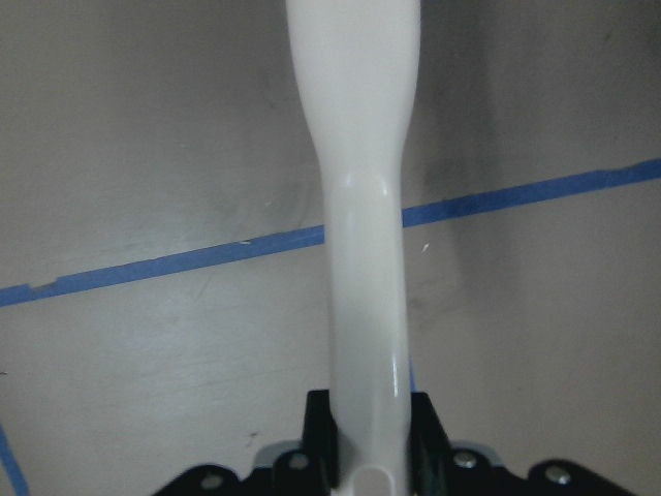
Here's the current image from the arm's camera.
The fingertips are 10.2 centimeters off the work surface.
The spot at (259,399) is 0.0 centimeters above the work surface.
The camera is 24.2 centimeters above the work surface.
